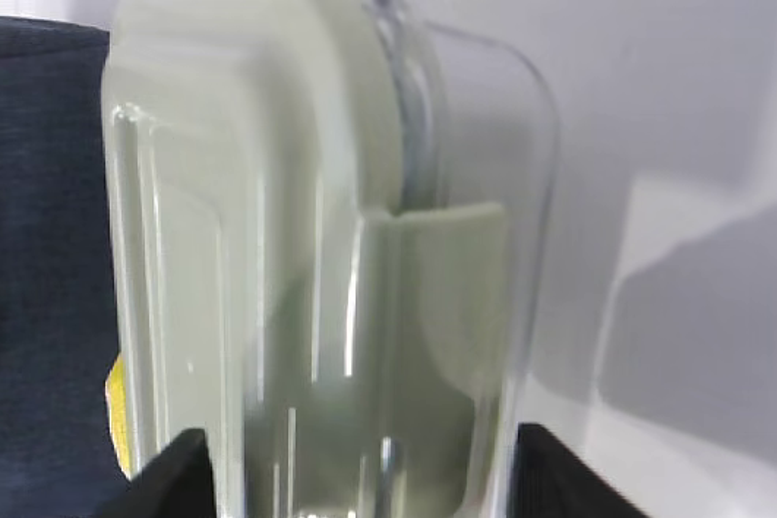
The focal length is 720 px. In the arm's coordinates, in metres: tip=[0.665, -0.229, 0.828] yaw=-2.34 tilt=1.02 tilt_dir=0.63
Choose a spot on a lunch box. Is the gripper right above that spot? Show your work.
Lunch box: pixel (318, 368)
Spot straight below the gripper: (356, 475)
Offset right in the picture ~ 0.009 m (measured parallel to the ground, though from here the point appears left of the landing spot)
Offset up in the picture ~ 0.024 m
Picture right, in the arm's axes = (cos(yaw), sin(yaw)) = (cos(-2.34), sin(-2.34)) = (-0.696, -0.718)
Picture up, in the arm's axes = (-sin(yaw), cos(yaw)) = (0.718, -0.696)
Move = offset right * picture right + offset up * picture up = 0.009 * (-0.696, -0.718) + 0.024 * (0.718, -0.696) = (0.011, -0.023) m
Target = tip + move = (0.665, -0.229) + (0.011, -0.023) = (0.676, -0.252) m
Length of the move = sqrt(0.011**2 + (-0.023)**2) = 0.025 m
Lined up (within 0.02 m)? 0.025 >= 0.02, so no
